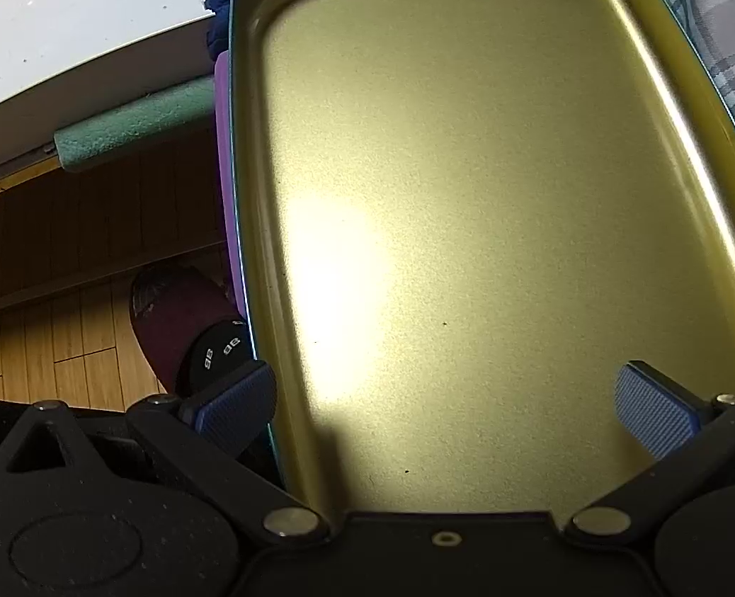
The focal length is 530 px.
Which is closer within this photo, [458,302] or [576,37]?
[458,302]

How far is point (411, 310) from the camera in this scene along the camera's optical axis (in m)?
0.196

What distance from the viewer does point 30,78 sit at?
27.2 cm

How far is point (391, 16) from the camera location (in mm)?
233

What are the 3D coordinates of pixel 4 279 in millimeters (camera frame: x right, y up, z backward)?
(-438, 9, -523)

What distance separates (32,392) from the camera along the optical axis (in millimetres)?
519

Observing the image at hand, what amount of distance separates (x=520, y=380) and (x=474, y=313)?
0.100ft

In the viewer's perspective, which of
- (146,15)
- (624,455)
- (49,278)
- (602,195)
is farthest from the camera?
(49,278)

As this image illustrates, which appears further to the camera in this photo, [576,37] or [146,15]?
[146,15]

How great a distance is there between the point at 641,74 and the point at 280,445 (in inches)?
8.84

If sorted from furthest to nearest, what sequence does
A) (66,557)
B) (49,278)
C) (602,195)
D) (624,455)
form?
1. (49,278)
2. (602,195)
3. (624,455)
4. (66,557)

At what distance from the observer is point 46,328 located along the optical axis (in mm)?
530

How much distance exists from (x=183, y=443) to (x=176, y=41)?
27.2 cm

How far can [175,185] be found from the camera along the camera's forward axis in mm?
517

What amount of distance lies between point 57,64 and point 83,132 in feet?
0.169

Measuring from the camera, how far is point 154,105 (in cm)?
30.6

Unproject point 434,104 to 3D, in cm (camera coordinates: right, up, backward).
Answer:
(2.8, 8.4, -21.7)

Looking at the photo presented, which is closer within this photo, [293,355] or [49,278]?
[293,355]

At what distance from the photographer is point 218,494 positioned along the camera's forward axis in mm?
71

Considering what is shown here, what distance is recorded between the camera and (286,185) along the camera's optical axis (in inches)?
8.43

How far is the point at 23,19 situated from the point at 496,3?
339mm

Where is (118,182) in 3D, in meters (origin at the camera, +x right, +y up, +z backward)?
(-0.278, 0.119, -0.527)
